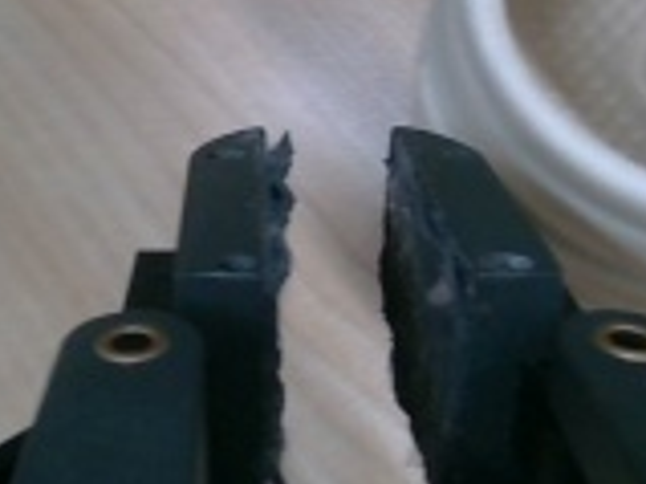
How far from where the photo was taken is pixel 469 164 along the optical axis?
0.348 feet

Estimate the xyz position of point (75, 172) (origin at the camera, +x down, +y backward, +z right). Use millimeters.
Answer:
(-15, -187, -54)

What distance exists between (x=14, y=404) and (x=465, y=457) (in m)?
0.112

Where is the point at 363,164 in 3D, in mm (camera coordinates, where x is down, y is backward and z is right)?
(-16, -180, 8)

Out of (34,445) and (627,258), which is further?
(627,258)

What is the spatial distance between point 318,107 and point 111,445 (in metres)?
0.132

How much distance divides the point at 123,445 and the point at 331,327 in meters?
0.106

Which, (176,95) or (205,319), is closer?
(205,319)

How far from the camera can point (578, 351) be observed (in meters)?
0.074

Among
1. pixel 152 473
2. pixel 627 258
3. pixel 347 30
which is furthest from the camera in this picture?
pixel 347 30

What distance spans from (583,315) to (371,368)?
0.089m

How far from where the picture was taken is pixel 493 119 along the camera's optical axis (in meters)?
0.119

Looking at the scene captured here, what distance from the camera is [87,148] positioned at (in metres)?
0.188

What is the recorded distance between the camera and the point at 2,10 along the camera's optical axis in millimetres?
207

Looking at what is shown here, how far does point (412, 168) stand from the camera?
0.316ft

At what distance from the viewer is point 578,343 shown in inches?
2.94

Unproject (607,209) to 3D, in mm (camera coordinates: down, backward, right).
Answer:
(-5, -119, 37)

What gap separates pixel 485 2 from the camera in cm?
12.0

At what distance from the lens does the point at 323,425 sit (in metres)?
0.161

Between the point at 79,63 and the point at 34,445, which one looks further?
the point at 79,63

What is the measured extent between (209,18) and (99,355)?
0.141 meters

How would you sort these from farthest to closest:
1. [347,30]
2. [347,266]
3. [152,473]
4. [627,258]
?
[347,30]
[347,266]
[627,258]
[152,473]
